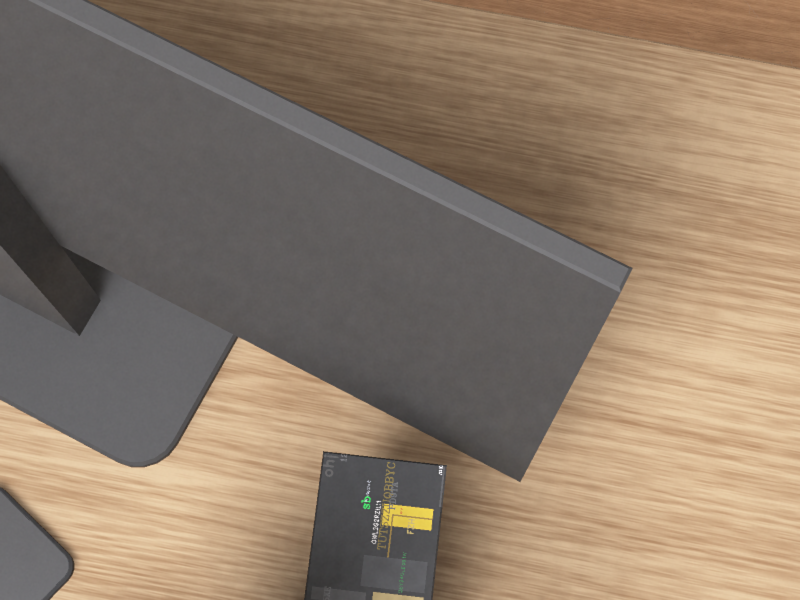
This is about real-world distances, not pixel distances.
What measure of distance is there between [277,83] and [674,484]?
348 mm

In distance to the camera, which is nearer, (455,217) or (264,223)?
(455,217)

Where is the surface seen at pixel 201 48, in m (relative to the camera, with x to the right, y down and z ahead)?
(-0.126, -0.160, 0.960)

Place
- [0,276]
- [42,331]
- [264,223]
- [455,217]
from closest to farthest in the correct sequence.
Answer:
[455,217] → [264,223] → [0,276] → [42,331]

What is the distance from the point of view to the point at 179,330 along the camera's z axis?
902 millimetres

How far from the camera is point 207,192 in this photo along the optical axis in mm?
545

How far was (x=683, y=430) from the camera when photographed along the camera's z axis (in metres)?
0.90

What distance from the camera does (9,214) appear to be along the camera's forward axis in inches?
28.18

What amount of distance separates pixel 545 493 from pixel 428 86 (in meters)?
0.27

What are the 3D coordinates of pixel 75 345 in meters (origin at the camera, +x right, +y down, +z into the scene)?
(-0.193, 0.027, 0.899)

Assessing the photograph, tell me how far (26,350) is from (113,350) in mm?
52

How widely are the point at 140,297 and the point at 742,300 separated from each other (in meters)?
0.36

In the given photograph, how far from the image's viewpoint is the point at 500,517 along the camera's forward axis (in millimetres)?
882

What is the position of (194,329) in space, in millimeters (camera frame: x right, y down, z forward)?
(-123, 18, 902)

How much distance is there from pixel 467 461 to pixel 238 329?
0.19 metres

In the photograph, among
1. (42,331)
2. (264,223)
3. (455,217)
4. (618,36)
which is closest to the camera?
(455,217)

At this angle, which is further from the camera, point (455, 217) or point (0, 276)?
point (0, 276)

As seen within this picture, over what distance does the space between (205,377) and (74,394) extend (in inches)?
3.05

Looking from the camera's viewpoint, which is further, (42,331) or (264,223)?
(42,331)

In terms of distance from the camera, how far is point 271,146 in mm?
455

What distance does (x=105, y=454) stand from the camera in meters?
0.88

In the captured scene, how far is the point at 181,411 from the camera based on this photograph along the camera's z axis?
88.9 cm

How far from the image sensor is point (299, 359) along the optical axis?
76.5 centimetres
